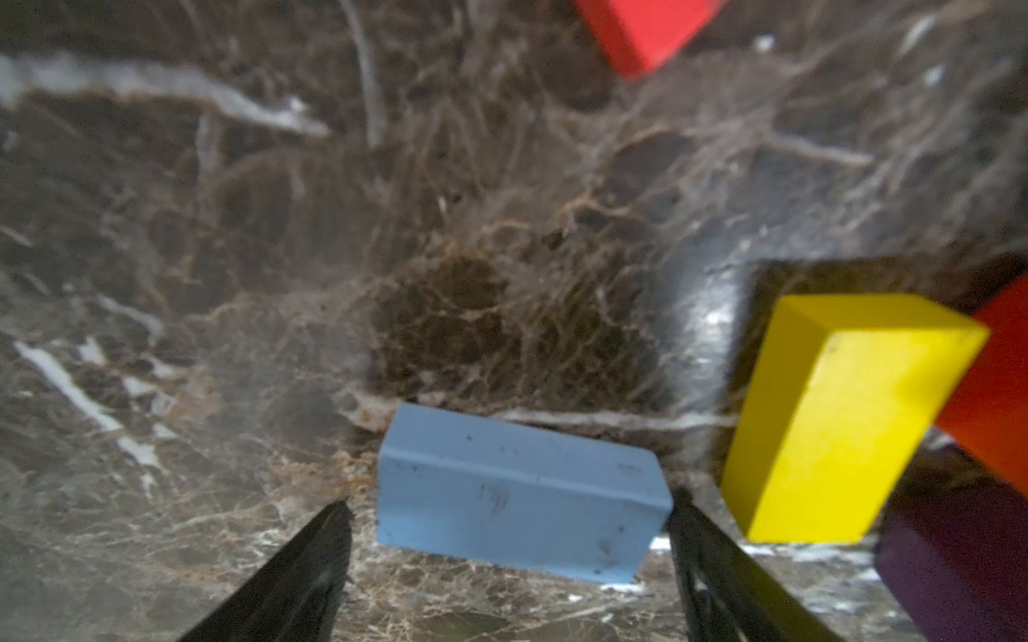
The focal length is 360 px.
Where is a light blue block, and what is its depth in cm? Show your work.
Position in the image: (494, 491)
Edges: (378, 470), (663, 523)
Span in the image = √((663 − 378)² + (523 − 470)²) = 290 px
Physical span ≈ 5.9 cm
Depth = focal length × physical span / span in the image = 360 × 5.9 / 290 = 7.3 cm
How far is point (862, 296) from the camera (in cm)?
6.5
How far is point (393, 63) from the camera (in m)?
0.054
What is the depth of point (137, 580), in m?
0.124
